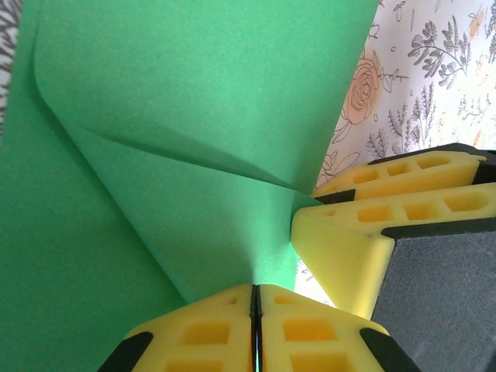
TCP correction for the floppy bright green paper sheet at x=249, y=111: Left: 0 inches, then up: 2 inches
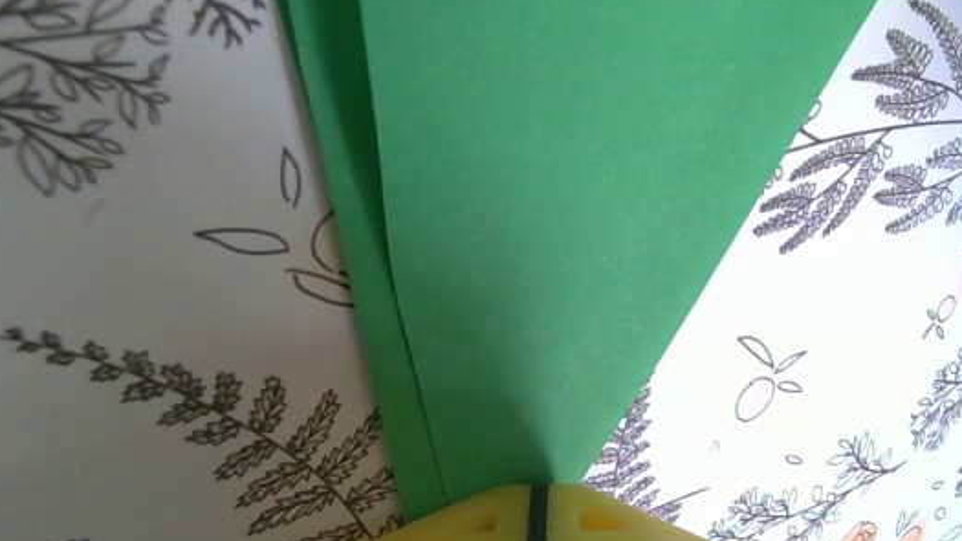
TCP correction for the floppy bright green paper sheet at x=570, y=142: Right: 0 inches, then up: 2 inches
